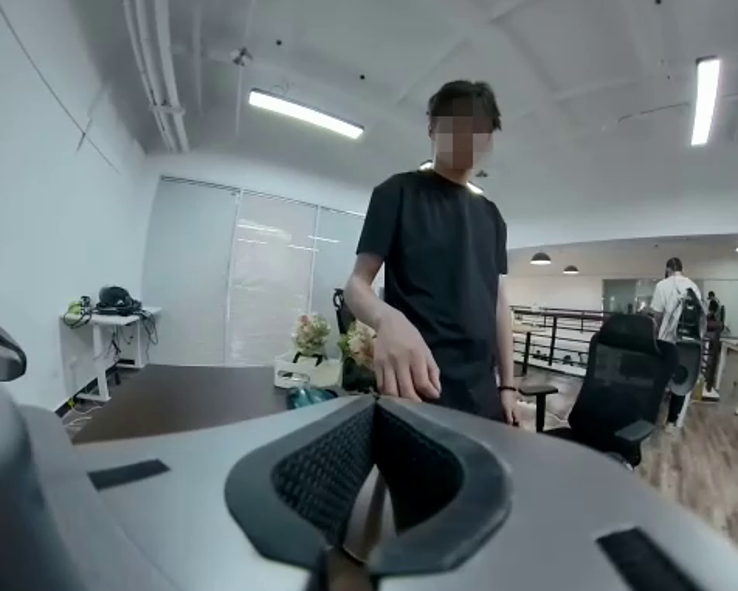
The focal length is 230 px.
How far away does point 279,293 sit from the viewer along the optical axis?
3.091 meters

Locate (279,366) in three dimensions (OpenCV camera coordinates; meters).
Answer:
(-0.343, 0.275, 0.860)

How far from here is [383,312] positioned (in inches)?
16.64

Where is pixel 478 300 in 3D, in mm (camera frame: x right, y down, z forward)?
(283, 14, 571)

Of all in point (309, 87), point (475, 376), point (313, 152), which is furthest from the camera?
point (313, 152)

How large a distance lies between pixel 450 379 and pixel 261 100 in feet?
8.702

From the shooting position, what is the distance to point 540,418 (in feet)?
3.322

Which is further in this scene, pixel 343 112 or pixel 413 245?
pixel 343 112

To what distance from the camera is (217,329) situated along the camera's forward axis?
270.2 centimetres

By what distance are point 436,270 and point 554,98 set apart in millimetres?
3545

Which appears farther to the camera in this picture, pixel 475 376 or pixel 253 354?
pixel 253 354

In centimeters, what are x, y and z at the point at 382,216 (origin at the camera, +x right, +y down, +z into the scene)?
(3.3, -20.2, 57.7)

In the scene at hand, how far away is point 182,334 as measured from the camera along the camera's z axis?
8.128 feet

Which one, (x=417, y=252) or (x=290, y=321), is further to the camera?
(x=290, y=321)

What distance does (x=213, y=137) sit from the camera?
2434mm

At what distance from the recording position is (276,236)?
304.2 cm

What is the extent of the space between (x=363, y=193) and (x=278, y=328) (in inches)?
98.26

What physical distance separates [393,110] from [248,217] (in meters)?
2.492

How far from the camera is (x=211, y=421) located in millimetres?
546

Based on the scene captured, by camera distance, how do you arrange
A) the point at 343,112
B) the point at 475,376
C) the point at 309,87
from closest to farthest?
the point at 475,376, the point at 309,87, the point at 343,112

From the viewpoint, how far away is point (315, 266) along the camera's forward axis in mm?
3332

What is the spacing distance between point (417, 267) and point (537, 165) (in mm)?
4368

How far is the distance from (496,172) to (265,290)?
14.595 ft
